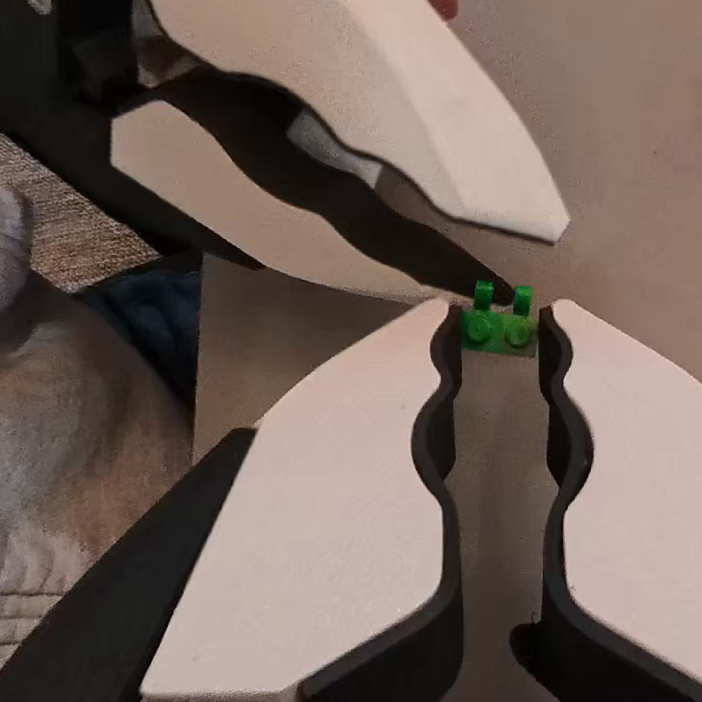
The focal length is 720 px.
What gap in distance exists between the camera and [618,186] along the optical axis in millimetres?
179

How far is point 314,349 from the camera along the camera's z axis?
0.662 ft

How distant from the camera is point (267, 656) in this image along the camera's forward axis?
7.0 cm

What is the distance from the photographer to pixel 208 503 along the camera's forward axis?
8.9cm
